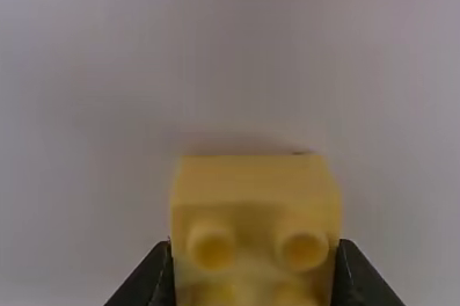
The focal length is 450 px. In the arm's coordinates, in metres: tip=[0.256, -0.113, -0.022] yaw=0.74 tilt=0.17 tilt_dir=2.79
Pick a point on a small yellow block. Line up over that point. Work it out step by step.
Small yellow block: at (255, 186)
Spot straight below the gripper: (247, 268)
Offset right in the image ≈ 0.002 m
Offset up in the image ≈ 0.021 m
Image right, in the arm's axes = (cos(yaw), sin(yaw)) = (cos(0.74), sin(0.74)) = (0.738, 0.674)
Image up, in the arm's axes = (-sin(yaw), cos(yaw)) = (-0.674, 0.738)
Move = offset right · image right + offset up · image up = 0.002 · (0.738, 0.674) + 0.021 · (-0.674, 0.738) = (-0.013, 0.017) m
Target = tip + move = (0.256, -0.113) + (-0.013, 0.017) = (0.243, -0.096) m
Length of the move = √((-0.013)² + 0.017²) = 0.021 m
Already lined up (within 0.02 m)? 0.021 ≥ 0.02, so no
